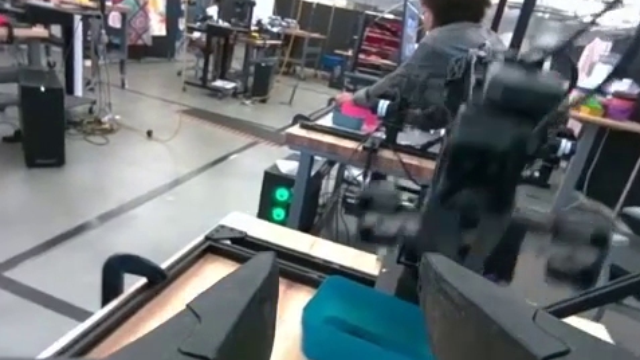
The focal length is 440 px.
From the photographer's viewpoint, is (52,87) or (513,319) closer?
(513,319)

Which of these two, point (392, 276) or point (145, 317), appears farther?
point (392, 276)

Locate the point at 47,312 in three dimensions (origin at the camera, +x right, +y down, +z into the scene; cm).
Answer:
(-110.7, 53.7, 171.1)

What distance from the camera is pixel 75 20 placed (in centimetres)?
378.9

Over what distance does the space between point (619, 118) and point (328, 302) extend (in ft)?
12.34

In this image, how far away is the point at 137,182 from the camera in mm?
3071

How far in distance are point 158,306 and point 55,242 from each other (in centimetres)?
193.8

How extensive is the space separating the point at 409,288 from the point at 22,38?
3.71 m

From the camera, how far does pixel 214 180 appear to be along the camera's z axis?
3367 mm

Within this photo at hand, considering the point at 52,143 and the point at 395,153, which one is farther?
the point at 52,143

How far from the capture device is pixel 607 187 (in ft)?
11.81

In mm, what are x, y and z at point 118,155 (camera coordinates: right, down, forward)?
(-1615, -196, 3462)

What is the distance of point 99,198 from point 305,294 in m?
2.46

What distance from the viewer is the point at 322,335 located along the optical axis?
0.55 meters

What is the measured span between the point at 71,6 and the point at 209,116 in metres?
1.74

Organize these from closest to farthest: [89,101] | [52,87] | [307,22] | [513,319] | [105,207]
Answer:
[513,319]
[105,207]
[52,87]
[89,101]
[307,22]

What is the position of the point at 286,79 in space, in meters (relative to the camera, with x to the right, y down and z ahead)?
(-0.463, -1.359, 6.010)

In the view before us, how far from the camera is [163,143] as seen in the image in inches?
155.03

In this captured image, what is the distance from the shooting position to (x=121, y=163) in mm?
3328

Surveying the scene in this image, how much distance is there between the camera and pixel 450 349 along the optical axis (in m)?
0.09

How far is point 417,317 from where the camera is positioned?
614 mm

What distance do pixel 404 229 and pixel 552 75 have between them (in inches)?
6.55

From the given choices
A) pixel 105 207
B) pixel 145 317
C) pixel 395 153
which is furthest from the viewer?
pixel 105 207
